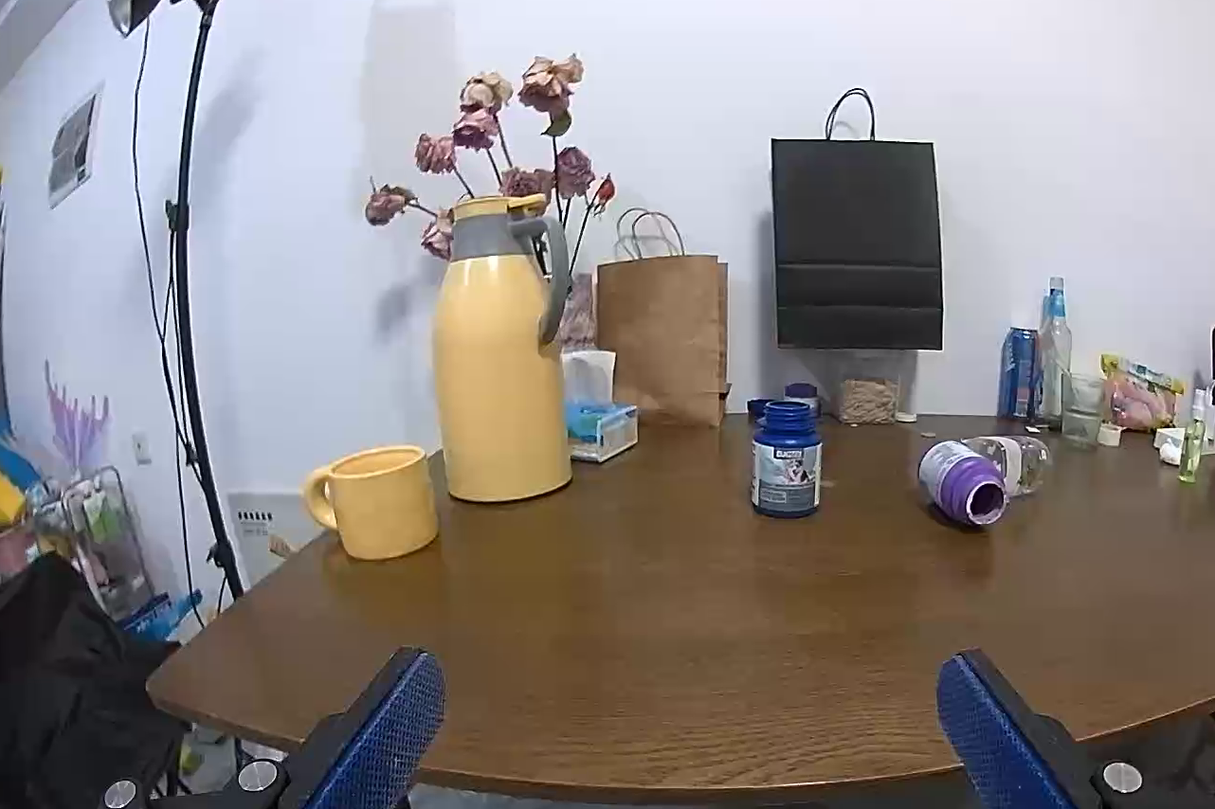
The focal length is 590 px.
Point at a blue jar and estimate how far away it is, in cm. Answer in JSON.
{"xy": [786, 463], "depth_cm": 50.8}
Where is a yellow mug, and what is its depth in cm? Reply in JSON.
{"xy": [381, 501], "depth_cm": 43.5}
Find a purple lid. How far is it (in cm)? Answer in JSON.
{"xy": [973, 477], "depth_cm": 46.3}
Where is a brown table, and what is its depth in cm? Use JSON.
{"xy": [694, 638], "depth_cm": 34.7}
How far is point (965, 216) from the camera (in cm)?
85.8
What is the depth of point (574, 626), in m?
0.362
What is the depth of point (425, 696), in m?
0.096
